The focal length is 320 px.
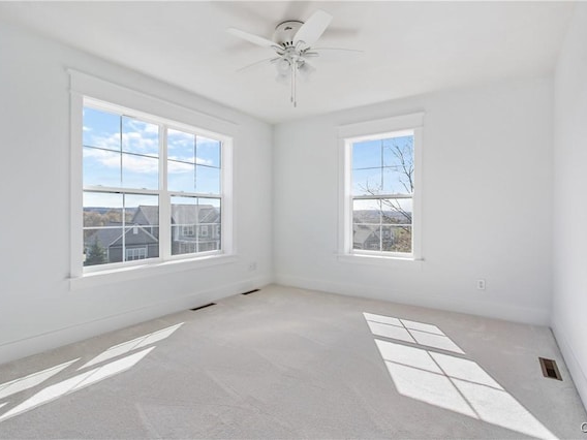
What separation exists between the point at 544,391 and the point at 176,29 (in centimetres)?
355

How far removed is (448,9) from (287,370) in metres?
2.75

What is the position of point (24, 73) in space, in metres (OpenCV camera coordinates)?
(-2.07, -1.13, 2.46)

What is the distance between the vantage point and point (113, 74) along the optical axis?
3.00 meters

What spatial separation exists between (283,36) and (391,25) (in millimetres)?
803

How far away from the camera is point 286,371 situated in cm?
227

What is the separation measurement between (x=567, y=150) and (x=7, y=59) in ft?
14.2

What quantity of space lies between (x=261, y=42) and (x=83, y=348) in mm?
2765

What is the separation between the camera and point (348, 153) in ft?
14.7

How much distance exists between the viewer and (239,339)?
2.82m

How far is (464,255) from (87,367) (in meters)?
3.70

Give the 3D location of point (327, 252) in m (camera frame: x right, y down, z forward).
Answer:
(0.48, 0.47, 4.60)

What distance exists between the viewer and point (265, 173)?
4.94 meters

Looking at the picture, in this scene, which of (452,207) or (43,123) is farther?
(452,207)

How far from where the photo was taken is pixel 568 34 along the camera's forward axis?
2.42 m

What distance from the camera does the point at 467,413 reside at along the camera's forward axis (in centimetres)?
179

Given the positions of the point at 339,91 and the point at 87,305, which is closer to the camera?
the point at 87,305

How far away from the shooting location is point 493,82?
339 centimetres

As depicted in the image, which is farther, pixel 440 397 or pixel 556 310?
pixel 556 310

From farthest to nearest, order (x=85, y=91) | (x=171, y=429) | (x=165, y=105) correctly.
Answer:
(x=165, y=105) → (x=85, y=91) → (x=171, y=429)

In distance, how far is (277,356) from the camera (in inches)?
98.1

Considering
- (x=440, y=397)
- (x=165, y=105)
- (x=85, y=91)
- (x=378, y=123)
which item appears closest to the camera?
(x=440, y=397)

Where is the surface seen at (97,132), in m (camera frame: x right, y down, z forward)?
(-1.86, -0.83, 3.03)
